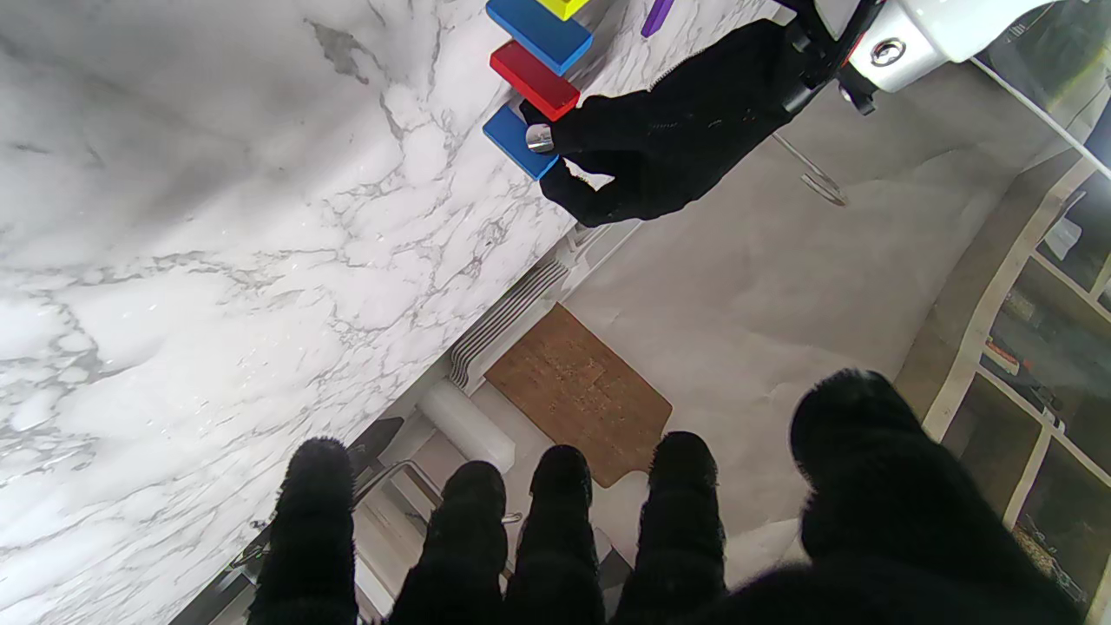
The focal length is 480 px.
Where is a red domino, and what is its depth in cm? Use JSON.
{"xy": [549, 92], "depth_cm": 23.6}
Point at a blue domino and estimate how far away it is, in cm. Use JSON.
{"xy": [507, 127], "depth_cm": 26.8}
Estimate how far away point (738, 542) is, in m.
0.70
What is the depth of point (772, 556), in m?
0.70
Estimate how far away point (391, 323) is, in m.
0.39
